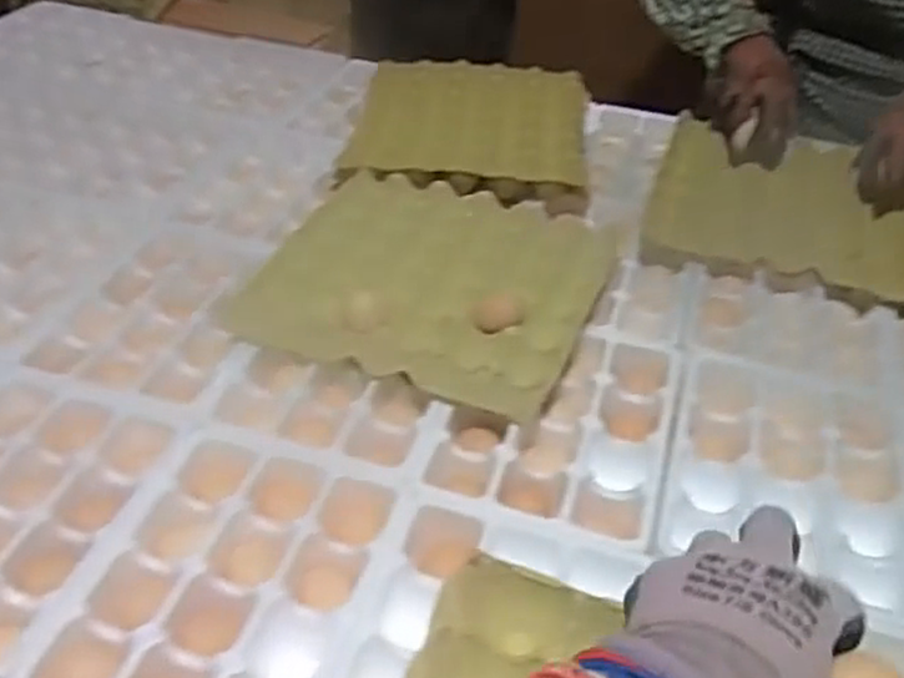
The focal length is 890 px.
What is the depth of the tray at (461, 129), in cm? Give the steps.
Endpoints: (336, 160), (587, 190)
Real size: about 31.2 cm
Size in pixels = sqrt((587 - 336)^2 + (190 - 160)^2) = 253 px
Distance from the camera = focal length * real size / size in pixels = 890 * 31.2 / 253 = 109.8 cm
